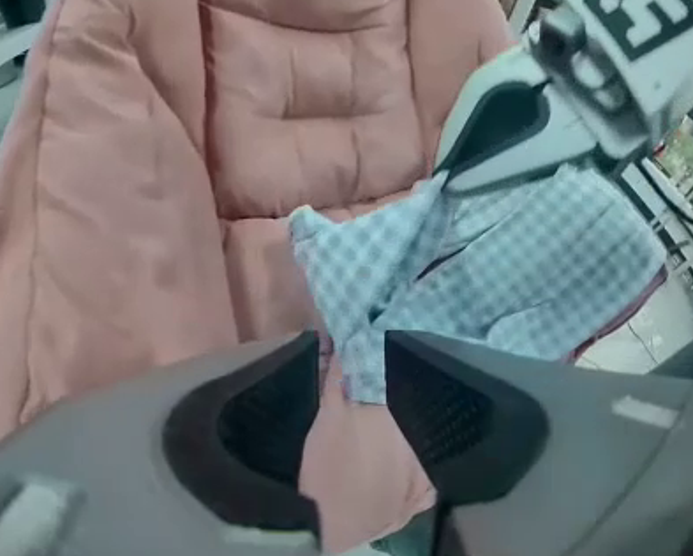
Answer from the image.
From the camera's viewpoint, the closer of the surface at (x=143, y=119) and the checked garment @ (x=535, y=260) is the surface at (x=143, y=119).
Of the two, the surface at (x=166, y=75) and the surface at (x=120, y=255), the farther is the surface at (x=166, y=75).
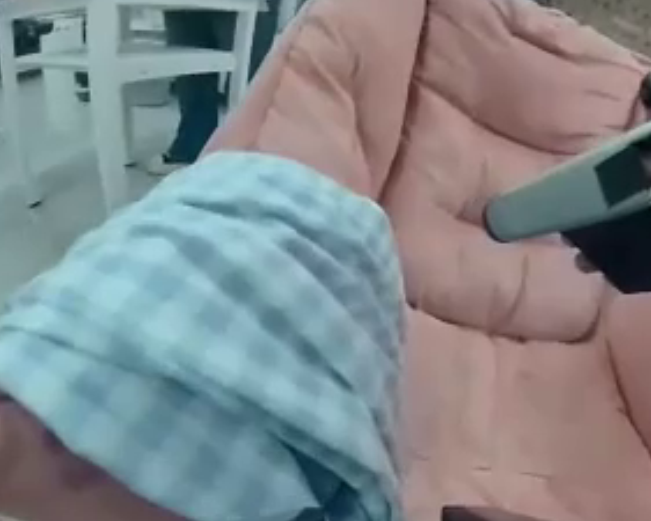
From the camera's viewpoint, the closer of the surface at (x=149, y=86) and the surface at (x=313, y=40) is the surface at (x=313, y=40).
Of the two, the surface at (x=557, y=316) and the surface at (x=527, y=485), the farther is the surface at (x=557, y=316).
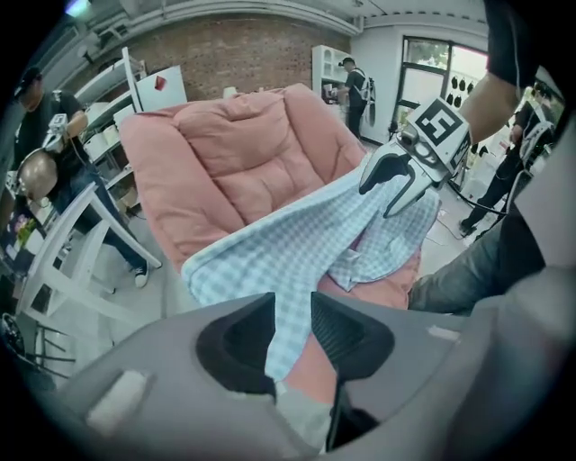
From the camera's viewpoint, the closer of the cloth @ (x=298, y=261) and the surface at (x=383, y=287) is the cloth @ (x=298, y=261).
Of the two, the surface at (x=410, y=194) and the surface at (x=256, y=170), the farther is the surface at (x=256, y=170).
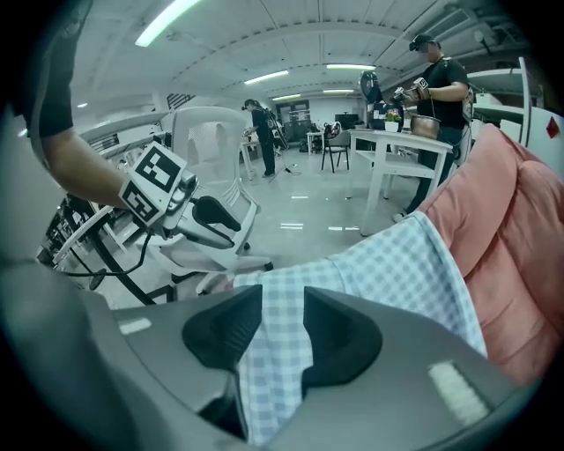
From the camera's viewpoint, the closer of the checked cloth @ (x=388, y=264) and the surface at (x=378, y=208) is the checked cloth @ (x=388, y=264).
Of the two, the surface at (x=266, y=310) and the surface at (x=394, y=188), the farther is the surface at (x=394, y=188).
